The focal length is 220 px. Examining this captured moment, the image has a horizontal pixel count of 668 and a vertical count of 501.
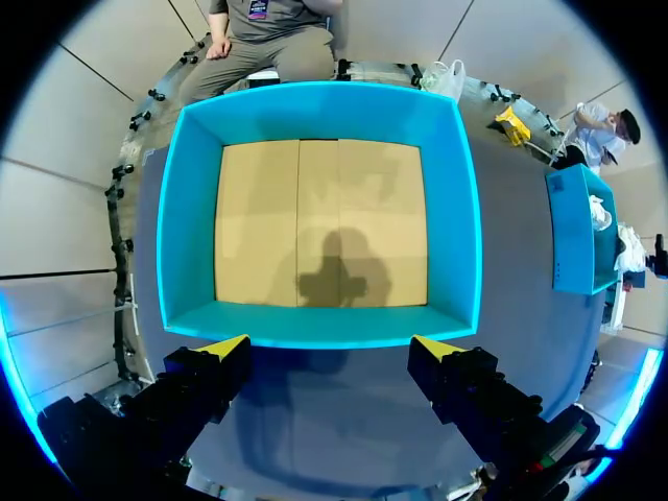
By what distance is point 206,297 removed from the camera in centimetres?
30.9

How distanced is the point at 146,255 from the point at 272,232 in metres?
0.297

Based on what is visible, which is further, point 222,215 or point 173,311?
point 222,215

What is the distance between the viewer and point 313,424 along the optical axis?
342mm

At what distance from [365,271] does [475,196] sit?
0.196 meters

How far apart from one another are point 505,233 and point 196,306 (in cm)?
57.2

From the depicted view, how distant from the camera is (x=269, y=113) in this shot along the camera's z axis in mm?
257

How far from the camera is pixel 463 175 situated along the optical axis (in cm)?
21.8

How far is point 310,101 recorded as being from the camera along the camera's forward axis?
23.7cm

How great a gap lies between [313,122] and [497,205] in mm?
379

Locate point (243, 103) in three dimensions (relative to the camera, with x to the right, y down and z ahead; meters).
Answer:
(-0.118, -0.203, 0.227)

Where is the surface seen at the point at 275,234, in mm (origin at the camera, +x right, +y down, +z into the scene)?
(-90, -33, 338)

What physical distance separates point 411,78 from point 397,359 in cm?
171.8

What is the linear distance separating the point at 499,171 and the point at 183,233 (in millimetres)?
588

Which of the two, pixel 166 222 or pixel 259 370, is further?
pixel 259 370

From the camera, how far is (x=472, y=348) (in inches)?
13.59

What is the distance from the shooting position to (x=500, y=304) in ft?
1.135

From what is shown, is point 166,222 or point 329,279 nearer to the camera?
point 166,222

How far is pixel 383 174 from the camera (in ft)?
1.113

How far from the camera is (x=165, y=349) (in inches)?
13.41

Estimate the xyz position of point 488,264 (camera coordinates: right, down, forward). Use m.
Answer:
(0.300, 0.017, 0.346)
